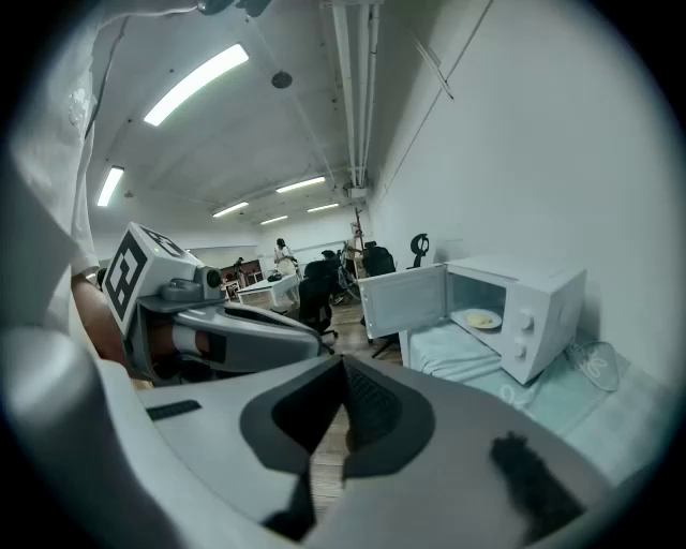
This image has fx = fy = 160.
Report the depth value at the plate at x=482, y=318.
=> roughly 0.452 meters
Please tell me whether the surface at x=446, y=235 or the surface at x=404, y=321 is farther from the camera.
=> the surface at x=446, y=235
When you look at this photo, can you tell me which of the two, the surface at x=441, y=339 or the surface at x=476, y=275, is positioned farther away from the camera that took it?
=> the surface at x=441, y=339
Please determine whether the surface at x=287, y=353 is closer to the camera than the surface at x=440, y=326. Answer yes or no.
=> yes
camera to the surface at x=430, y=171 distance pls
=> roughly 1.202 meters
